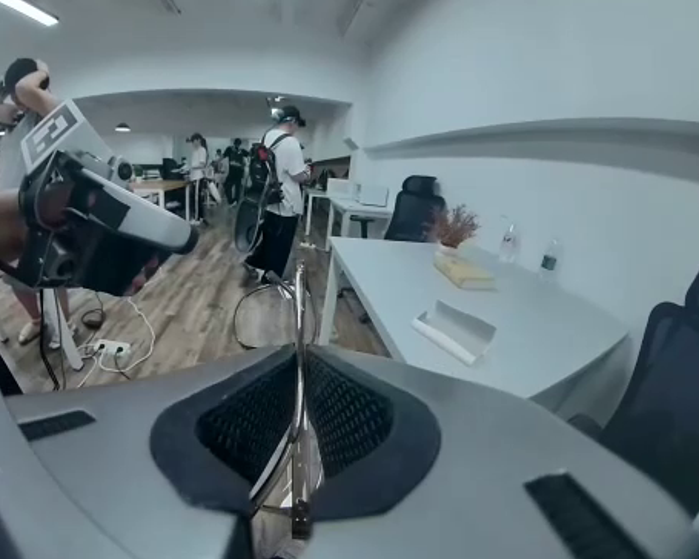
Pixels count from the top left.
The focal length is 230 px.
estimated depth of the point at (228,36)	1.72 m
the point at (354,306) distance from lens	2.04 m
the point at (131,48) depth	1.28 m
